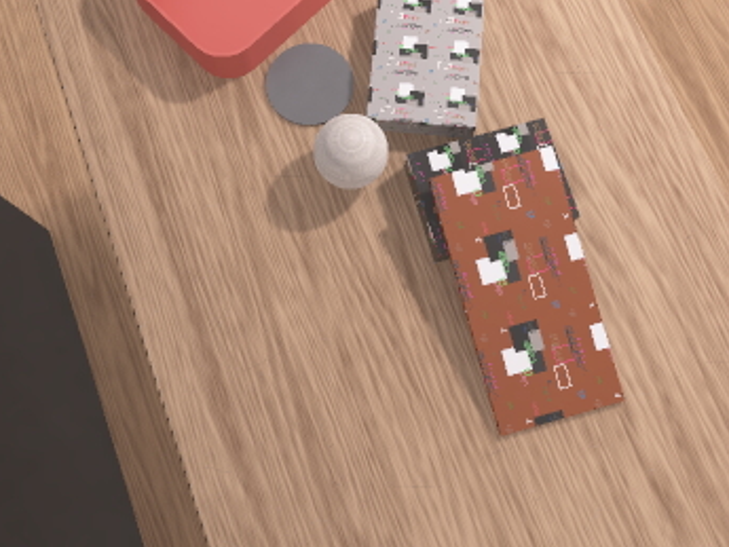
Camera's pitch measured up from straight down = 12°
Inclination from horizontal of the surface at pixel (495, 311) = 12°
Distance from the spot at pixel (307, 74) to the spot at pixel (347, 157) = 136 mm
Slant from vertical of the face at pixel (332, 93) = 90°
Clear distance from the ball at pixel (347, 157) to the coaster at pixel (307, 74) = 24 mm
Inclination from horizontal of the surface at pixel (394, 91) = 0°
